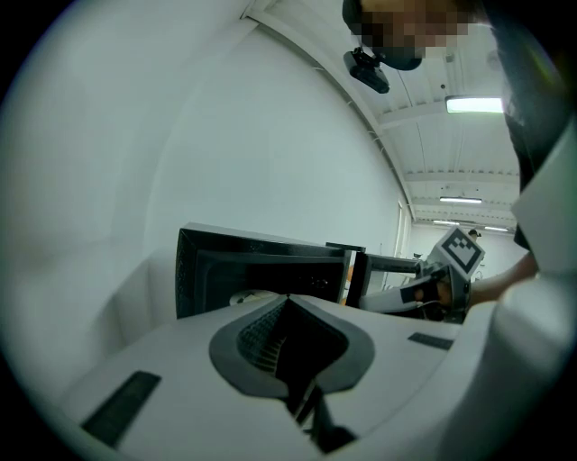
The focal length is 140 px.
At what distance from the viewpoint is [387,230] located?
2250 millimetres

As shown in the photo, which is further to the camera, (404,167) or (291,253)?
(404,167)

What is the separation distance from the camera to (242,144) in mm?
600

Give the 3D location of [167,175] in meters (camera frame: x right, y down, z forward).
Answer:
(-0.488, -0.222, 0.418)

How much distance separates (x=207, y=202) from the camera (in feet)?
1.765

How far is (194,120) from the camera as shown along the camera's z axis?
0.439m

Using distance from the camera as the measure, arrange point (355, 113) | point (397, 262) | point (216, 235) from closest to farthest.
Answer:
point (216, 235) < point (397, 262) < point (355, 113)

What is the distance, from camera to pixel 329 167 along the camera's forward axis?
40.59 inches

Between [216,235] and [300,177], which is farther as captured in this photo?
[300,177]

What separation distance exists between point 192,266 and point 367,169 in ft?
6.415

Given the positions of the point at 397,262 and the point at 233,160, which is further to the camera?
the point at 233,160

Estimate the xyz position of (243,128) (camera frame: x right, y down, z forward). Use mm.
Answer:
(-232, -530, 590)

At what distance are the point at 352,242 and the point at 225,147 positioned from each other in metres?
1.366

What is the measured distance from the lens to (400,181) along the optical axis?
2.560 m

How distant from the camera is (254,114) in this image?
0.612 meters

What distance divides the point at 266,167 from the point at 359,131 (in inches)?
59.26

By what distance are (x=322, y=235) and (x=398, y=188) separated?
3272 millimetres

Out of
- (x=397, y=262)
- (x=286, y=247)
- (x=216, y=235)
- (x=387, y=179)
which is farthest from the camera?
(x=387, y=179)

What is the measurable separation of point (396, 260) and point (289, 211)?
0.620m

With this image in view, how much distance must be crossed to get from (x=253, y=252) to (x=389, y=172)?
121.41 inches

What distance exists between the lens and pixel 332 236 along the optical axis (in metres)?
1.122

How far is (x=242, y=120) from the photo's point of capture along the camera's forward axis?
22.78 inches

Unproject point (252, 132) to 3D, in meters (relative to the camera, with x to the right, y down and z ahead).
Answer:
(-0.191, -0.522, 0.624)
